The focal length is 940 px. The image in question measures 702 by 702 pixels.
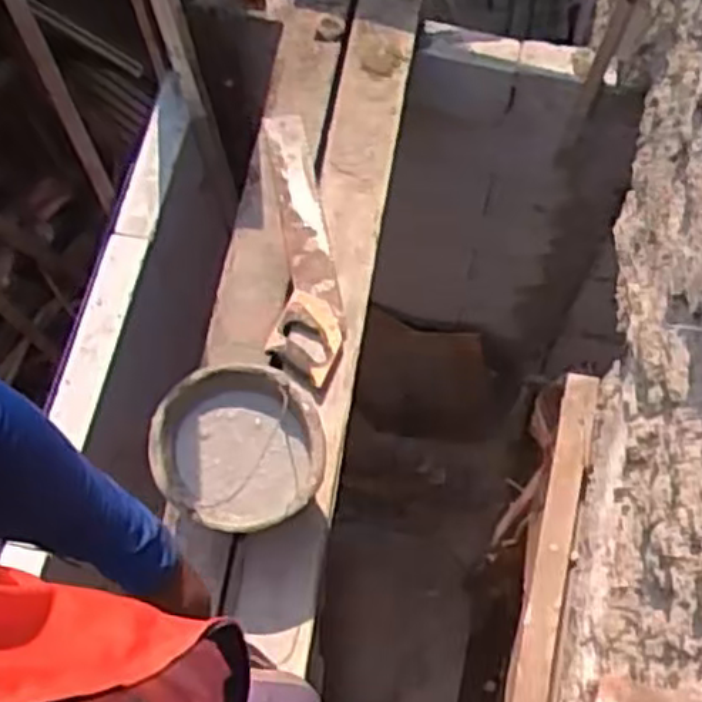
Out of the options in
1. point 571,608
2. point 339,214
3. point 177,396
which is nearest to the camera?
point 571,608

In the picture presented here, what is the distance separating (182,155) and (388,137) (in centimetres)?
44.7

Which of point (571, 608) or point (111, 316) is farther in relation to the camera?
point (111, 316)

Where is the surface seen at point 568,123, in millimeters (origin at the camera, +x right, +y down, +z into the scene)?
(435, -455, 1855)

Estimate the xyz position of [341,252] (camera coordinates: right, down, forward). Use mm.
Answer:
(-17, -166, 1582)

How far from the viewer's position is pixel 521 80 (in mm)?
1808

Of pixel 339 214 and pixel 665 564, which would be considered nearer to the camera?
pixel 665 564

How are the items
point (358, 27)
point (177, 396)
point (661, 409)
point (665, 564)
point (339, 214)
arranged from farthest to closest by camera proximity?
1. point (358, 27)
2. point (339, 214)
3. point (177, 396)
4. point (661, 409)
5. point (665, 564)

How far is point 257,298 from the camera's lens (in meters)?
1.58

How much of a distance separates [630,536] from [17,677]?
846 millimetres

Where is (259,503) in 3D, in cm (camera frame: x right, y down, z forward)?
(-13.4, 22.4, 138.1)

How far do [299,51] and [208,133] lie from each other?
24.1 centimetres

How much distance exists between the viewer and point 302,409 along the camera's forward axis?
4.406 feet

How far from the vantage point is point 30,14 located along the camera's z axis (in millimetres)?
2634

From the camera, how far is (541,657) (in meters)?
1.11

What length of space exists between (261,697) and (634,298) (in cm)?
66.4

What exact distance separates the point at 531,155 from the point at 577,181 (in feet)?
0.44

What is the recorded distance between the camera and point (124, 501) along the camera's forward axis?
2.226 feet

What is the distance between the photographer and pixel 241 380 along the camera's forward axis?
4.462 feet

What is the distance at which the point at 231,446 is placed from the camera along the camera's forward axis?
4.553 ft

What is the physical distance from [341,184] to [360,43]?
1.000 ft

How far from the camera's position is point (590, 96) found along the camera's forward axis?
1.78 metres

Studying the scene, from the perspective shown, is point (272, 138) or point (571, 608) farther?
point (272, 138)
